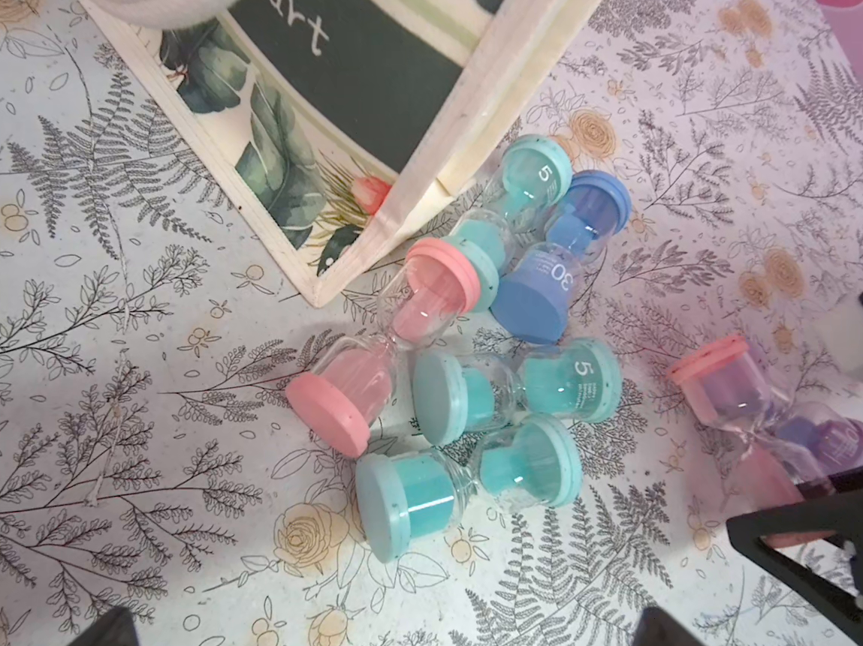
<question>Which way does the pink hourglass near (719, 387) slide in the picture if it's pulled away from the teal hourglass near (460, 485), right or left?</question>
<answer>Right.</answer>
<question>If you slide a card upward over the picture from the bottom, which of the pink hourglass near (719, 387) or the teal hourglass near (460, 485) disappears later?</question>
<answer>The pink hourglass.</answer>
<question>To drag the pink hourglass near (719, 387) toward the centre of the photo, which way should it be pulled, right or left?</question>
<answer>Left.</answer>
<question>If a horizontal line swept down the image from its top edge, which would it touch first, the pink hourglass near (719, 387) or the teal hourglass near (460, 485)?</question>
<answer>The pink hourglass.</answer>
